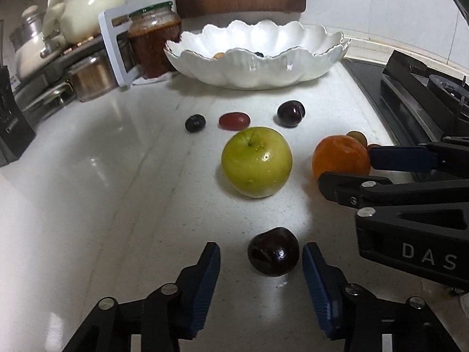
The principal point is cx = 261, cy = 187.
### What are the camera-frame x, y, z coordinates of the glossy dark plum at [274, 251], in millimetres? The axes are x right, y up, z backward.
(7, -32, -116)

